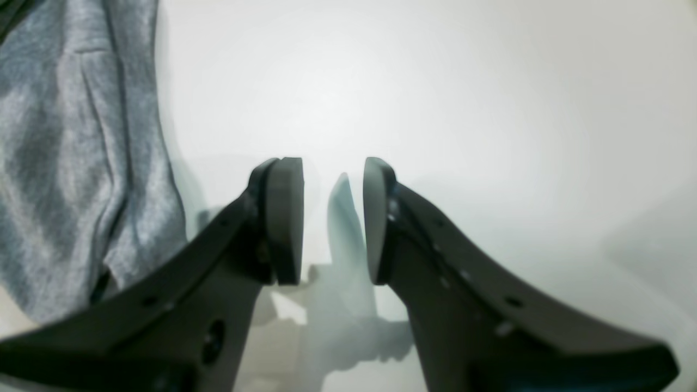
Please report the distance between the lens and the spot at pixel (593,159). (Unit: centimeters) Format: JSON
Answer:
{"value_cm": 15.9}
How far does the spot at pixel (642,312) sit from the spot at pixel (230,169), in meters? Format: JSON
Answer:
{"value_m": 0.254}
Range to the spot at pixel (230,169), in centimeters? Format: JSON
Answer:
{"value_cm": 12.9}
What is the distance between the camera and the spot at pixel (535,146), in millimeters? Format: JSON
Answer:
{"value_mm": 152}
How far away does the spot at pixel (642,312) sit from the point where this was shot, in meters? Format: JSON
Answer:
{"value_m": 0.182}
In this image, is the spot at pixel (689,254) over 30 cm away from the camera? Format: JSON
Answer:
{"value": false}
